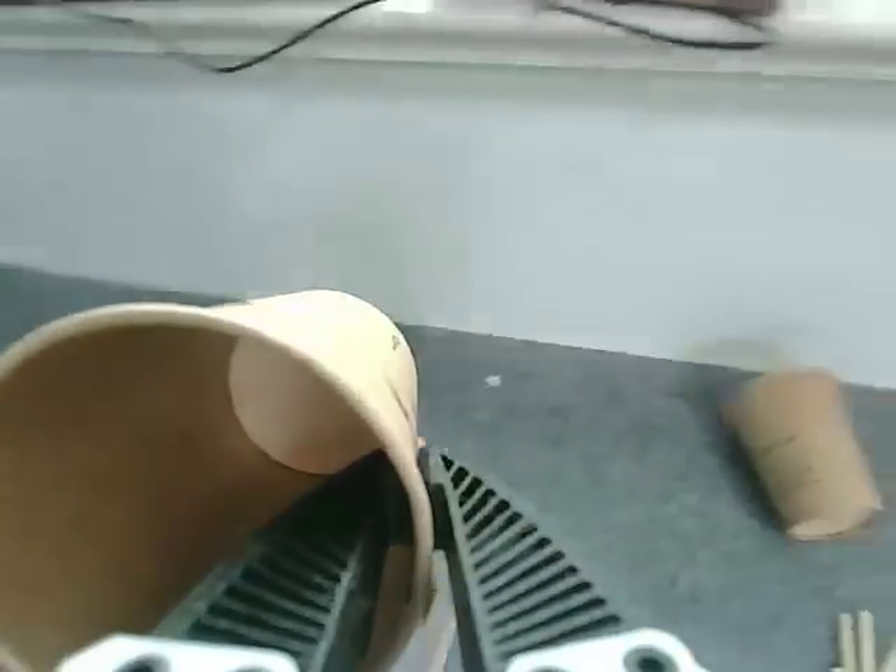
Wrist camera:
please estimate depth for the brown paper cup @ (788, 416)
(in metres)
Around 0.374 m.
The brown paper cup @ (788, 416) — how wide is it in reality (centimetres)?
Around 6.4 cm.
